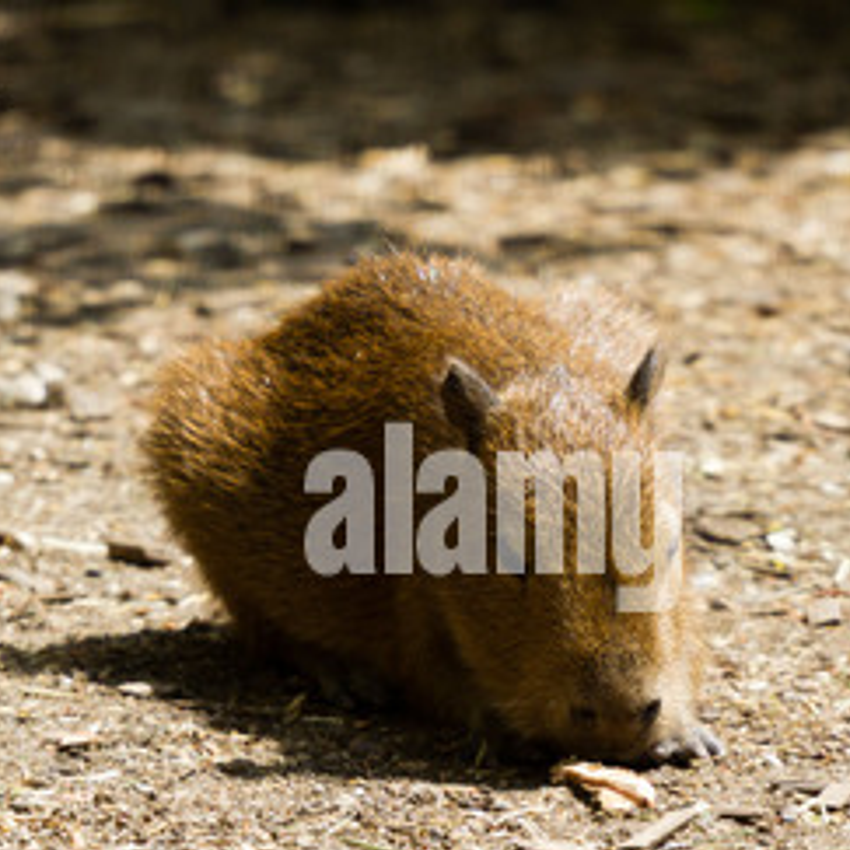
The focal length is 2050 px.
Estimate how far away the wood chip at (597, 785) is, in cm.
544.1
